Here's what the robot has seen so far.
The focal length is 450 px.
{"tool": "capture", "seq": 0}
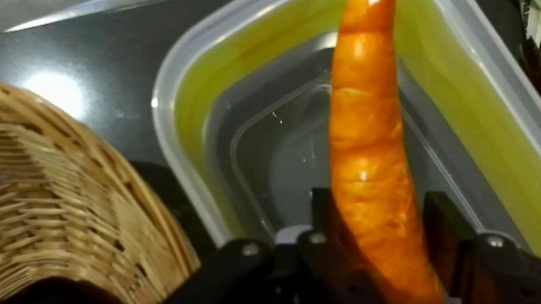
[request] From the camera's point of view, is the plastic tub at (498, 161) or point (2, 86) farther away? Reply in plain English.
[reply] It would be the plastic tub at (498, 161).
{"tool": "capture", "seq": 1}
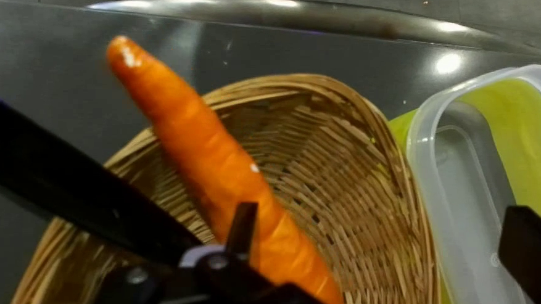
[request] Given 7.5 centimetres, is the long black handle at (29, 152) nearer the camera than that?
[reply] No
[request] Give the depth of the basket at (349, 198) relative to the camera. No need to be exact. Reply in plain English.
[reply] Maybe 22 centimetres.
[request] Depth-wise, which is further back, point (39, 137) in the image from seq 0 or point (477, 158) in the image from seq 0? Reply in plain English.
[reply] Point (477, 158) in the image from seq 0, I'd say.
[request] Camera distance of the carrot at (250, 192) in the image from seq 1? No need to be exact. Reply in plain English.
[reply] Its depth is about 16 centimetres.
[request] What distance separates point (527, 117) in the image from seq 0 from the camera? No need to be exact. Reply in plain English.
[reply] It's 15 centimetres away.
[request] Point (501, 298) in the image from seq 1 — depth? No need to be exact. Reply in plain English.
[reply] 29 centimetres.
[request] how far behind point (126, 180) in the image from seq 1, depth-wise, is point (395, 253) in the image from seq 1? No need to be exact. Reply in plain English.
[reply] Depth difference is 5 centimetres.
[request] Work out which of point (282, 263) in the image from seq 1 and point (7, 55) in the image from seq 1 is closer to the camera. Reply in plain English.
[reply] Closer: point (282, 263) in the image from seq 1
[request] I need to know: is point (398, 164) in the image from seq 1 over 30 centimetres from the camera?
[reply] No
